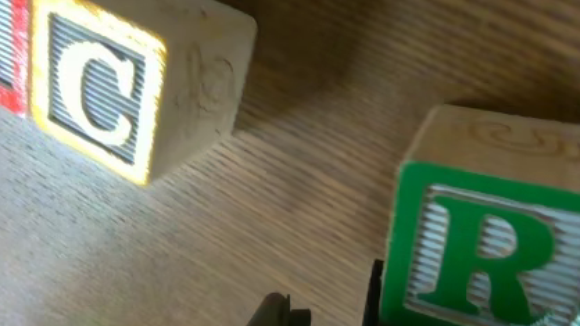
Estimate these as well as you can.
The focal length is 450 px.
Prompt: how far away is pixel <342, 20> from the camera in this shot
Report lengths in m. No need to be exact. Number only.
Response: 0.09

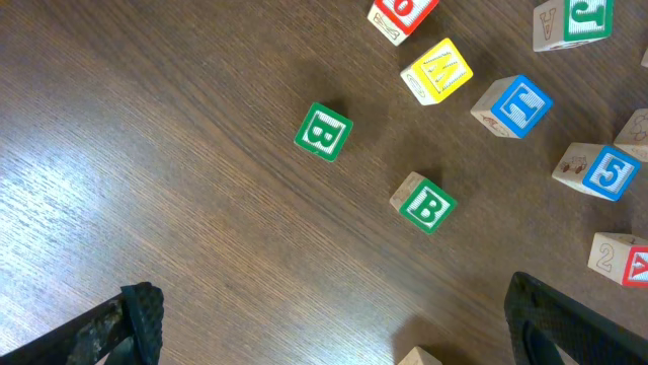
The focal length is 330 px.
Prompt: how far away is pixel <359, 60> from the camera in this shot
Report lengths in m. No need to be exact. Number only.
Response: 0.24

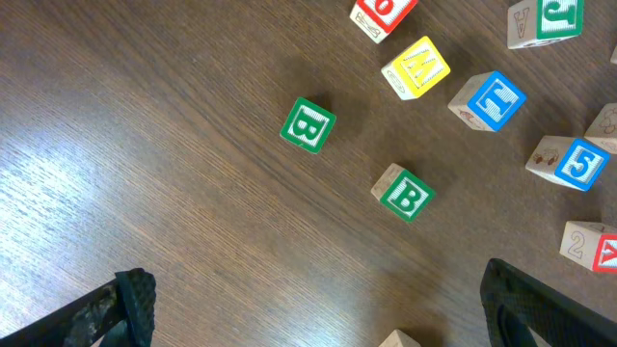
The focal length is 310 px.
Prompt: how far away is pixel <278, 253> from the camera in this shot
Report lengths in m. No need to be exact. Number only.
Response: 0.27

